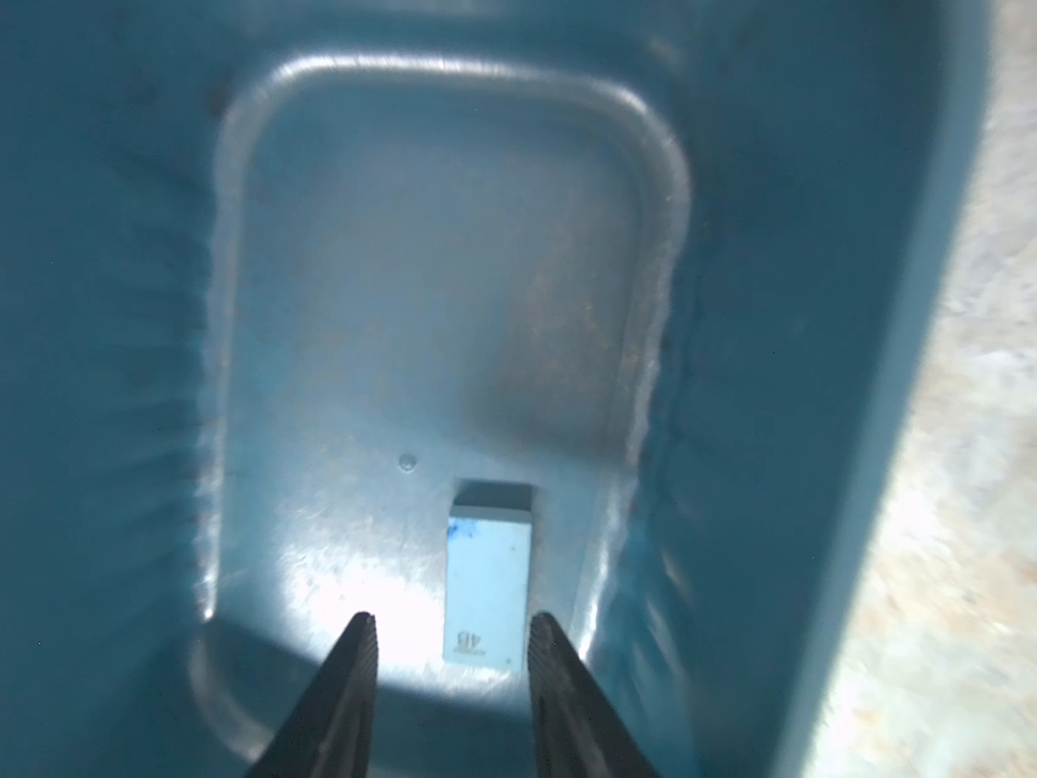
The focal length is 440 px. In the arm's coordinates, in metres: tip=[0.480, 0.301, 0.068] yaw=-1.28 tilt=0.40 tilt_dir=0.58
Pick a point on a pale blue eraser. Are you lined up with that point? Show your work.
Pale blue eraser: at (490, 533)
Spot straight below the gripper: (472, 565)
Gap right in the picture ≈ 0.006 m
Gap up in the picture ≈ 0.010 m
Picture right, in the arm's axes = (cos(yaw), sin(yaw)) = (cos(-1.28), sin(-1.28)) = (0.287, -0.958)
Picture up, in the arm's axes = (-sin(yaw), cos(yaw)) = (0.958, 0.287)
Move = gap right × picture right + gap up × picture up = 0.006 × (0.287, -0.958) + 0.010 × (0.958, 0.287) = (0.011, -0.003) m
Target = tip + move = (0.480, 0.301) + (0.011, -0.003) = (0.491, 0.298) m
Length of the move = √(0.011² + (-0.003)²) = 0.011 m
Lined up (within 0.02 m)? 0.011 < 0.02, so yes
